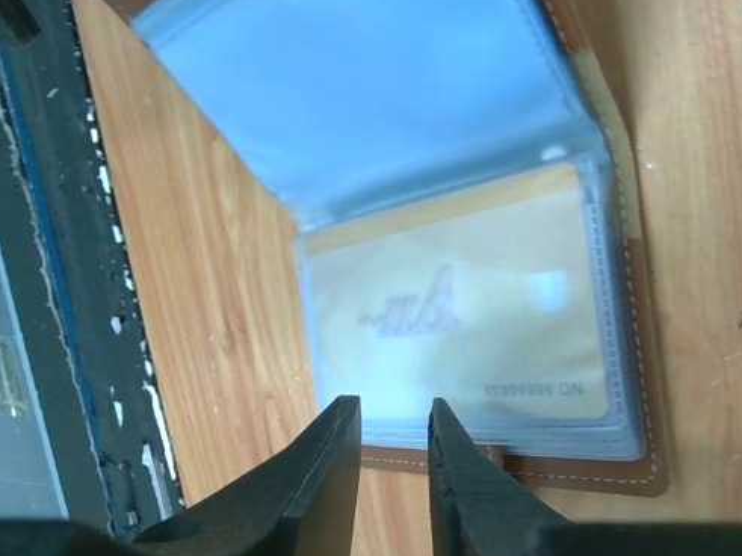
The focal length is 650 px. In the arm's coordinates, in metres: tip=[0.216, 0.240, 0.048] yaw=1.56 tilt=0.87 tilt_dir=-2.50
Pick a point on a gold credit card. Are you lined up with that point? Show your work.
Gold credit card: pixel (451, 278)
Spot straight below the gripper: (432, 393)
Error right in the image ~ 0.005 m
Error up in the image ~ 0.029 m
Image right, in the arm's axes = (cos(yaw), sin(yaw)) = (cos(1.56), sin(1.56)) = (0.011, 1.000)
Image up, in the arm's axes = (-sin(yaw), cos(yaw)) = (-1.000, 0.011)
Move = error right * image right + error up * image up = 0.005 * (0.011, 1.000) + 0.029 * (-1.000, 0.011) = (-0.029, 0.005) m
Target = tip + move = (0.216, 0.240) + (-0.029, 0.005) = (0.187, 0.245) m
Distance to move = sqrt((-0.029)**2 + 0.005**2) = 0.029 m
Lined up (within 0.02 m)? 0.029 >= 0.02, so no
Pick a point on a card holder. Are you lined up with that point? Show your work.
Card holder: pixel (396, 88)
Spot straight below the gripper: (432, 393)
Error right in the image ~ -0.002 m
Error up in the image ~ 0.072 m
Image right, in the arm's axes = (cos(yaw), sin(yaw)) = (cos(1.56), sin(1.56)) = (0.011, 1.000)
Image up, in the arm's axes = (-sin(yaw), cos(yaw)) = (-1.000, 0.011)
Move = error right * image right + error up * image up = -0.002 * (0.011, 1.000) + 0.072 * (-1.000, 0.011) = (-0.072, -0.001) m
Target = tip + move = (0.216, 0.240) + (-0.072, -0.001) = (0.144, 0.239) m
Distance to move = sqrt((-0.072)**2 + (-0.001)**2) = 0.072 m
Lined up (within 0.02 m)? 0.072 >= 0.02, so no
